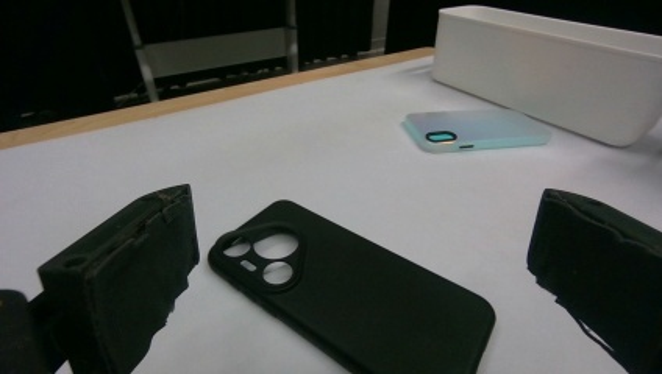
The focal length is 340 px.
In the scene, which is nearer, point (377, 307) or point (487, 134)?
point (377, 307)

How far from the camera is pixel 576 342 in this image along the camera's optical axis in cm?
18.2

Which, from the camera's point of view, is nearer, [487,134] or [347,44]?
[487,134]

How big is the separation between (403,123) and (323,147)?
107 mm

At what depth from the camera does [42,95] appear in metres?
1.508

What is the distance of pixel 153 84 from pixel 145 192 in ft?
4.847

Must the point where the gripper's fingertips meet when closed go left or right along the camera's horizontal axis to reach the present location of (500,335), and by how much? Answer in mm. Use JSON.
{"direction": "right", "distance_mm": 83}

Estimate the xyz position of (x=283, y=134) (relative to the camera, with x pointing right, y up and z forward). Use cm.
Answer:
(-4.9, 5.5, 36.0)

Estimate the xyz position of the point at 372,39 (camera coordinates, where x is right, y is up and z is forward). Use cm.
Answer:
(33.1, 113.9, 260.6)

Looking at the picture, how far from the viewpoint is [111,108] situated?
1.489m

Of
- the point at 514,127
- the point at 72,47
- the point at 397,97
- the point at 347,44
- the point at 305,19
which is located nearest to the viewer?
the point at 514,127

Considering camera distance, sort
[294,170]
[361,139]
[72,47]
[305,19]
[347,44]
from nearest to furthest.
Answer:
[294,170]
[361,139]
[72,47]
[305,19]
[347,44]

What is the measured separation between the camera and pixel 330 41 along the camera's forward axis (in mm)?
2435

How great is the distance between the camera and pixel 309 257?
0.211m

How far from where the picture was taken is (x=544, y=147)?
356 mm

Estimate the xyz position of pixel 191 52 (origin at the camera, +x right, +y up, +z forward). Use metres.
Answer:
(-0.651, 0.635, 1.584)

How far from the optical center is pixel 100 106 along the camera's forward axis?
1494mm

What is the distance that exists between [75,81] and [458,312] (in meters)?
1.781

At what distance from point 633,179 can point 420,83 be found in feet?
0.912

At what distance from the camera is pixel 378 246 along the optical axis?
0.722 feet

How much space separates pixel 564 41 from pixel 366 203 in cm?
28.3

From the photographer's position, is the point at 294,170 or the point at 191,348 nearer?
the point at 191,348

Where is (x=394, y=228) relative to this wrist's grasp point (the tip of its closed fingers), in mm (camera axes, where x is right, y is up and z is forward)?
(37, -24, 137)

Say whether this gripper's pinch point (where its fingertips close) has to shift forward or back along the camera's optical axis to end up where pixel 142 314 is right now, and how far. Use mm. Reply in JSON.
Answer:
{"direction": "back", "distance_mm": 44}

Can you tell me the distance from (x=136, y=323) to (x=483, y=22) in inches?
18.48

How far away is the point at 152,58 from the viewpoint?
1510 mm

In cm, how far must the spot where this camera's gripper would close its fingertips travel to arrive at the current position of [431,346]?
10.0
